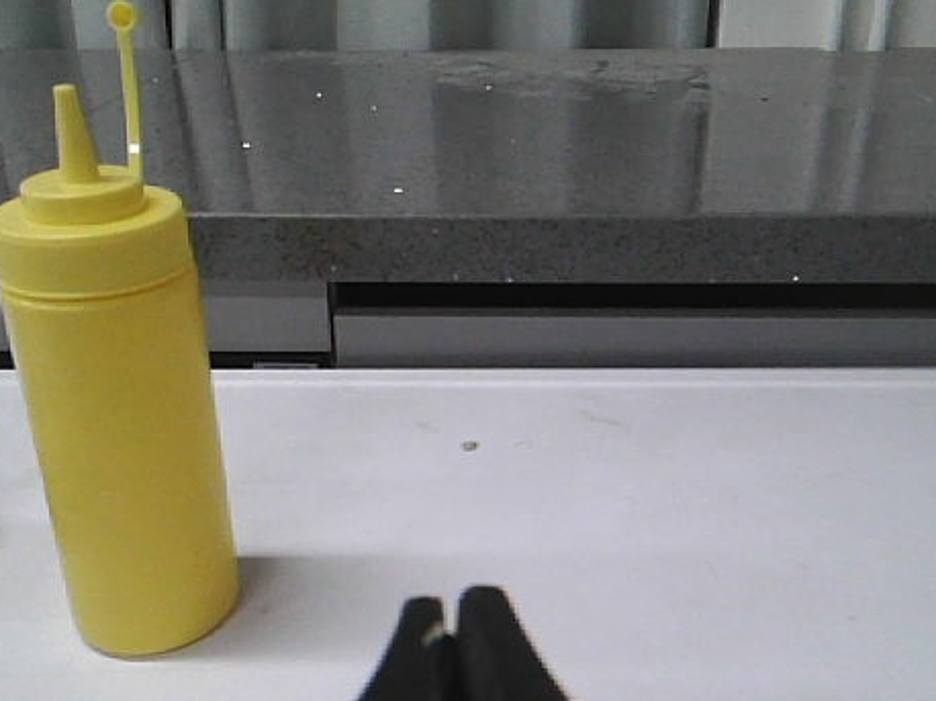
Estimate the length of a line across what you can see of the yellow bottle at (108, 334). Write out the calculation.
True size ≈ 19.7 cm
Edge pixels: (60, 84), (169, 652)
Size in the image = √((169 − 60)² + (652 − 84)²) = 578 px
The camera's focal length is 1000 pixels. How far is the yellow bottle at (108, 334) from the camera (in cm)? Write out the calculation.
Depth = focal length × true size ÷ size in the image = 1000 × 19.7 ÷ 578 = 34.1 cm
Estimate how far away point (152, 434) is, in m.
0.33
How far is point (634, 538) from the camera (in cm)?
42.7
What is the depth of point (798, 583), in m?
0.40
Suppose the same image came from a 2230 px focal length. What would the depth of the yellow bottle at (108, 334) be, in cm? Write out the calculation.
Depth = focal length × true size ÷ size in the image = 2230 × 19.7 ÷ 578 = 76.0 cm
